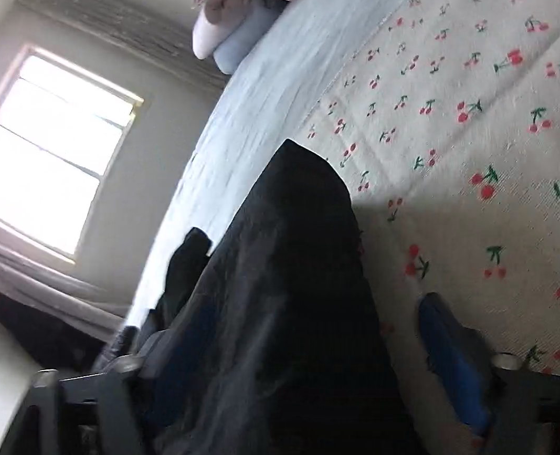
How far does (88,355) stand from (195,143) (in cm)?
169.1

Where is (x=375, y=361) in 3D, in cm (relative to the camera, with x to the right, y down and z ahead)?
(3.5, 5.1, 11.2)

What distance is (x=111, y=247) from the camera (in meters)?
2.134

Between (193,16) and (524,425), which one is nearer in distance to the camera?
(524,425)

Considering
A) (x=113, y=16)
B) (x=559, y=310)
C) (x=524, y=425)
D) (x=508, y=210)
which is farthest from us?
(x=113, y=16)

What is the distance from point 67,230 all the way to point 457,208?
2.572 meters

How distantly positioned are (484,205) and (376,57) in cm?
19.7

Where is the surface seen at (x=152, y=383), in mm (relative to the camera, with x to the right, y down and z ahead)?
(-35, 42, 76)

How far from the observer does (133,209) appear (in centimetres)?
218.0

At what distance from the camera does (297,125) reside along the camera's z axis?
0.352 metres

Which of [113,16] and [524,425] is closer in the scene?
[524,425]

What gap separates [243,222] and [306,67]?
355 mm

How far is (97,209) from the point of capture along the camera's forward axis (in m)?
2.102

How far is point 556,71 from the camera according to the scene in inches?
3.72

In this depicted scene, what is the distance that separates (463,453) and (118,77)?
8.683 ft

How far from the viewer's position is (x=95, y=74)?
77.98 inches

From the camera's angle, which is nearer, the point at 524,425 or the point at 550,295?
the point at 524,425

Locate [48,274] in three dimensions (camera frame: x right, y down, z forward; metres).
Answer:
(-1.620, 0.339, 1.824)

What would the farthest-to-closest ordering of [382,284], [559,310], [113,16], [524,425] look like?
[113,16] → [382,284] → [559,310] → [524,425]

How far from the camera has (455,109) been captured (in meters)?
0.148

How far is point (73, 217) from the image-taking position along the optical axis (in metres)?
2.088

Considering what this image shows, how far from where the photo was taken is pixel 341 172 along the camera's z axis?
227 millimetres

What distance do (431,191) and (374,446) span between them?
11.7 centimetres
